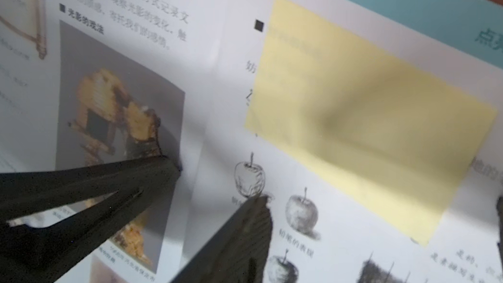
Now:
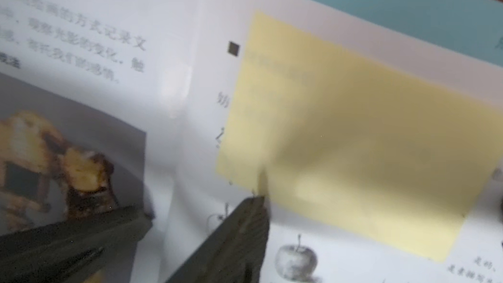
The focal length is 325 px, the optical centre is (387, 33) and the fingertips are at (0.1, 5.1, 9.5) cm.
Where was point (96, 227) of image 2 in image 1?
[136, 167]
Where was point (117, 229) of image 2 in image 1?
[150, 170]
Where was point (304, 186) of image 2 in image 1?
[312, 147]
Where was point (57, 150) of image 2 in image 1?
[123, 103]
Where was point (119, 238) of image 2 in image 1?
[154, 182]
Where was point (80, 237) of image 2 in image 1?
[124, 174]
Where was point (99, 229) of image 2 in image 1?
[138, 169]
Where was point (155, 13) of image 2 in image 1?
out of view
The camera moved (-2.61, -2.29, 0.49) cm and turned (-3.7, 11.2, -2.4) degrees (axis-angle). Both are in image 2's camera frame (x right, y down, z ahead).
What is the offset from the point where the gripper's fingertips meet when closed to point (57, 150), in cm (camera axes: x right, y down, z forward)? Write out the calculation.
In image 1: (123, 103)
Lens distortion: small
Corrected for the turn = (123, 103) rotated by (3.7, -11.2, 2.4) degrees = (-3, 79)
Shift in y = 79 - 150 = -71 px
Pixels from centre = 79 - 33 = 46 px
Depth = (focal length * move down - pixels from centre * move ahead) / shift = (325 * (-2.29) - 46 * 0.49) / (-71) = (-744.25 - 22.54) / (-71) = -766.79 / (-71) = 10.8 cm
Right of the camera ≈ -11.0 cm
Down from the camera ≈ 3.7 cm
From the fingertips = (right, down, depth) - fingertips = (-11.0, 3.7, 10.8) - (0.1, 5.1, 9.5) = (-11.1, -1.4, 1.3) cm
Between the fingers? no
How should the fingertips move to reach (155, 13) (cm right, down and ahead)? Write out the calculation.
In image 1: out of view, so can't triangulate
Depth ≈ 9.4 cm
Right of the camera = (x - centre x) * depth / focal length = (155 - 387) * 9.4 / 325 = -6.7 cm
Down from the camera = (y - centre y) * depth / focal length = (13 - 33) * 9.4 / 325 = -0.6 cm
From the fingertips = (right, down, depth) - fingertips = (-6.7, -0.6, 9.4) - (0.1, 5.1, 9.5) = (-6.8, -5.7, -0.1) cm
Between the fingers? no
